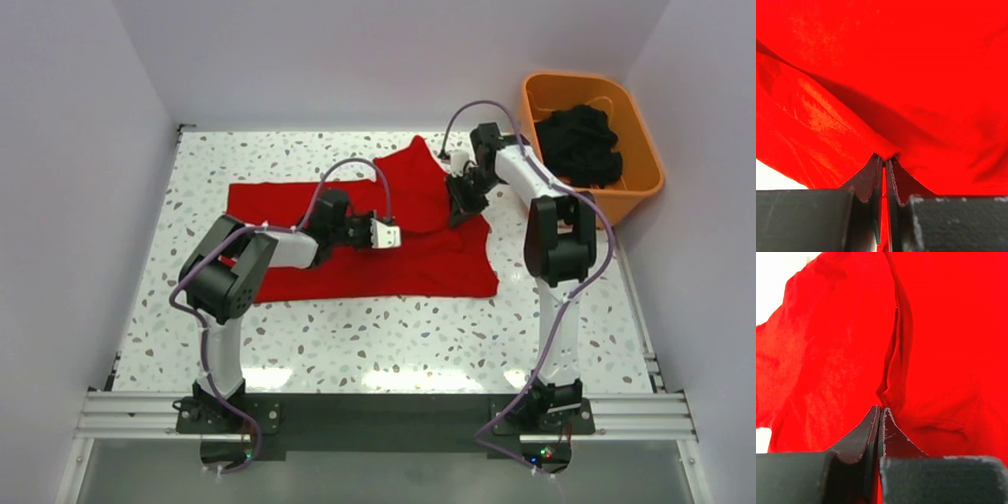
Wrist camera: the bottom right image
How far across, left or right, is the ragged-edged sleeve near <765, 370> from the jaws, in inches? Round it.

left 7 inches

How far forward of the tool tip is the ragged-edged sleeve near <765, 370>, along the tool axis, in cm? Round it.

12 centimetres

